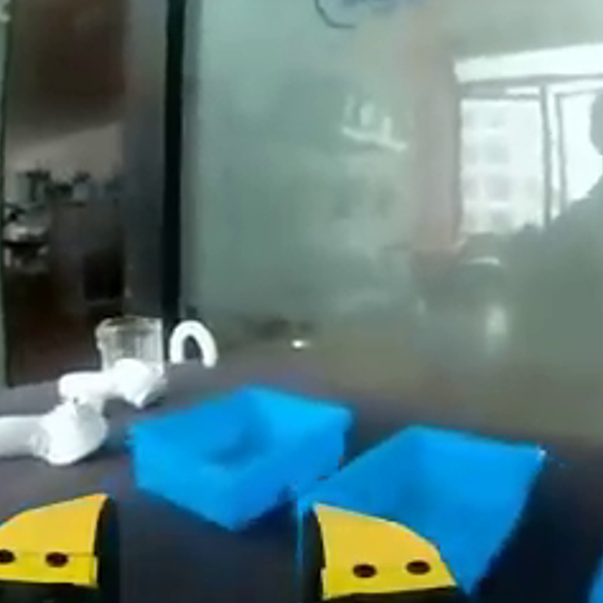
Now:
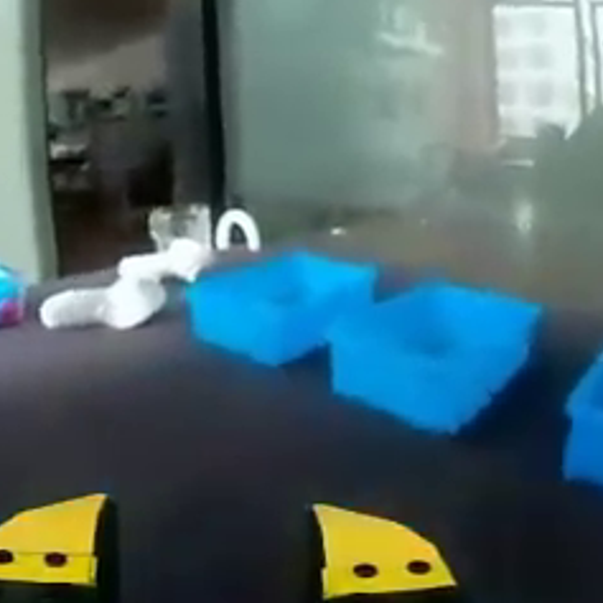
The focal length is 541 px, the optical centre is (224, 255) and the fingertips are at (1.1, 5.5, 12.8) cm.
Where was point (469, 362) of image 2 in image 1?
[464, 526]
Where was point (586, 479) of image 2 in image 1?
out of view
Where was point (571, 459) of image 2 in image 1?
out of view
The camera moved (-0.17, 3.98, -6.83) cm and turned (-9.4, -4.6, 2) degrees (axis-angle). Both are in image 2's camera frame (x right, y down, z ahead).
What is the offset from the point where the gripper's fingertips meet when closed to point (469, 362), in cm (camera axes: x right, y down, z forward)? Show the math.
Same point in image 1: (464, 526)
Lens distortion: too large to triangulate
Depth ≈ 31.6 cm
Right of the camera ≈ 15.6 cm
Down from the camera ≈ 6.8 cm
Offset = (right, down, depth) - fingertips = (15.6, 6.8, 31.6) - (1.1, 5.5, 12.8) = (14.5, 1.3, 18.8) cm
Between the fingers? no
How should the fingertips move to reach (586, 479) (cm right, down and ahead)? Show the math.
Same point in image 1: out of view, so can't triangulate
Depth ≈ 24.7 cm
Right of the camera ≈ 21.4 cm
Down from the camera ≈ 13.3 cm
Offset = (right, down, depth) - fingertips = (21.4, 13.3, 24.7) - (1.1, 5.5, 12.8) = (20.3, 7.8, 11.9) cm
Between the fingers? no
